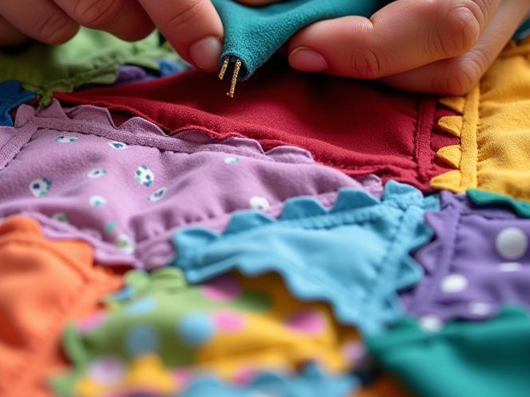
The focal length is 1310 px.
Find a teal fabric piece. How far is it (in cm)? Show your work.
Position in the image: (324, 250)
Edge pixels: (177, 253), (431, 238)
Apparent span = √((431 - 177)² + (253 - 238)²) = 254 px
True span ≈ 7.2 cm
Distance = focal length × true span / apparent span = 1310 × 7.2 / 254 = 37.1 cm
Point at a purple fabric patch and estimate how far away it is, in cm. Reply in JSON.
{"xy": [130, 182], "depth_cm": 40.2}
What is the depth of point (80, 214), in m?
0.384
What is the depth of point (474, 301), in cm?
36.0
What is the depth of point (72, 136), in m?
0.418
